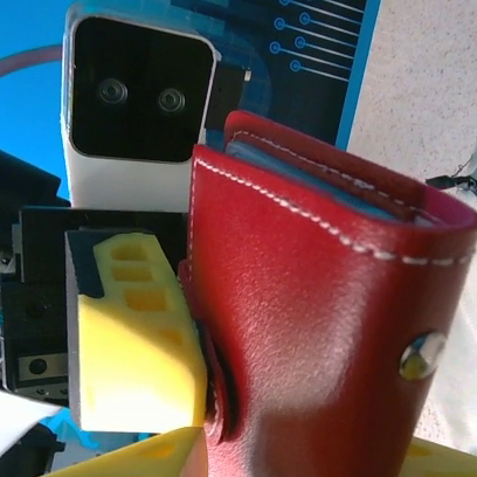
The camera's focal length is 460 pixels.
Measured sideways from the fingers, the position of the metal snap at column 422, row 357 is 0.016 metres to the right.
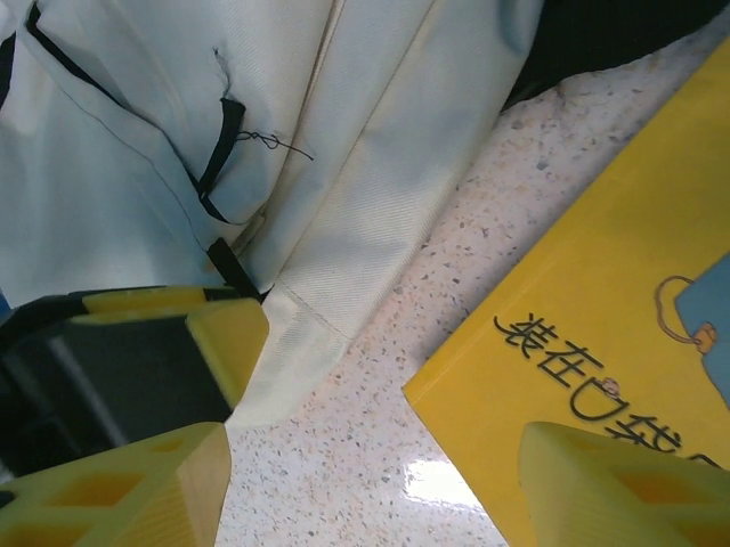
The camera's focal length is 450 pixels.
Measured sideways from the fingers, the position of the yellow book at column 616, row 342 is 0.075 metres to the right.
